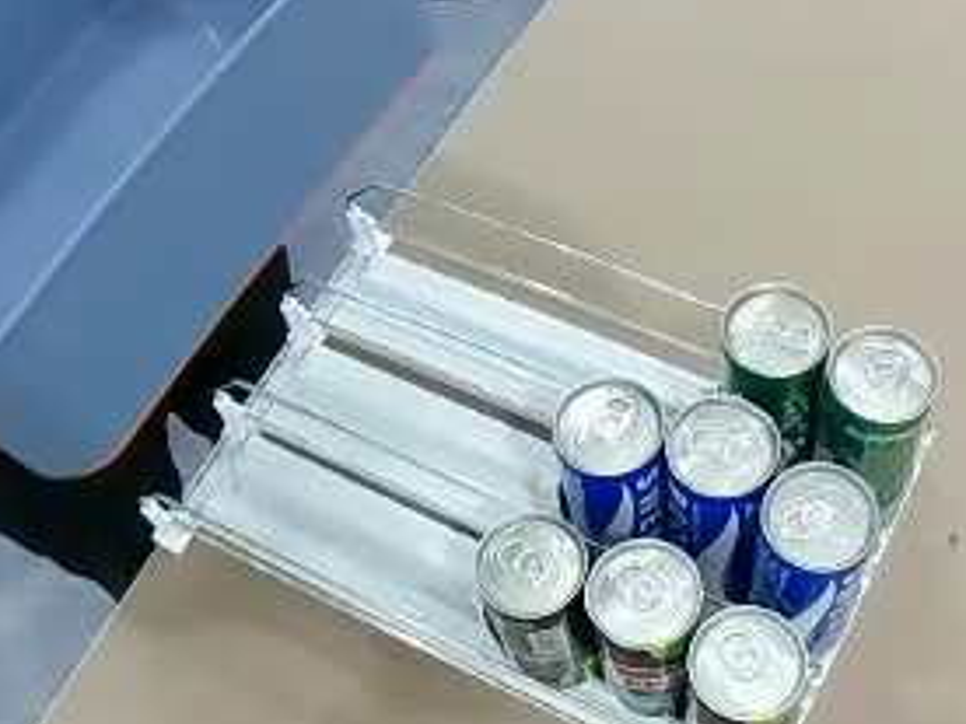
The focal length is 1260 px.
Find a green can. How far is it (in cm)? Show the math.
Location: (880, 382)
Edges: (825, 400), (923, 427)
Size in pixels = sqrt((923 - 825)^2 + (427 - 400)^2) = 102 px
Physical size: about 4.7 cm
Depth = focal length * physical size / size in pixels = 1260 * 4.7 / 102 = 58.1 cm
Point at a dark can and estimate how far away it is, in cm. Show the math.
Location: (726, 445)
Edges: (670, 498), (761, 498)
Size in pixels = 761 - 670 = 91 px
Physical size: about 4.1 cm
Depth = focal length * physical size / size in pixels = 1260 * 4.1 / 91 = 56.8 cm
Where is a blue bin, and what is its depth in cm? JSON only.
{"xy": [103, 113], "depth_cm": 58.1}
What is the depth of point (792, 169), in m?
0.77
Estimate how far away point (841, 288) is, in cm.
73.5
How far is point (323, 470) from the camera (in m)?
0.73
